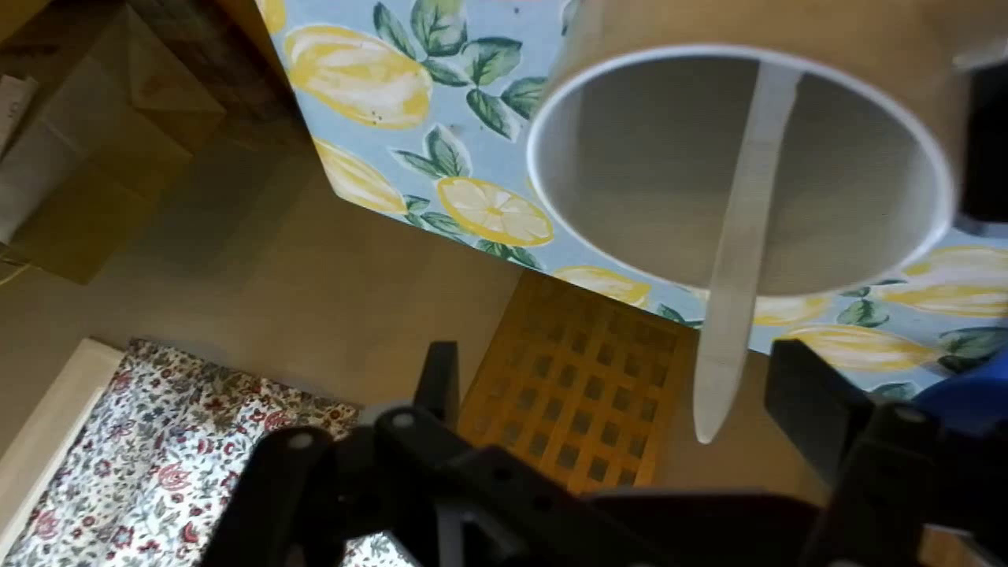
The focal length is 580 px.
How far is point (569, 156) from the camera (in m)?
0.154
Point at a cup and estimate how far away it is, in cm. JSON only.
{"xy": [639, 120], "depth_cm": 16.6}
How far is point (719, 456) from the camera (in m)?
1.172
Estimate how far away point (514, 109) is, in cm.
27.8
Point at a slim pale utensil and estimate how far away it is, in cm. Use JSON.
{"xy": [722, 347], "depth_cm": 14.9}
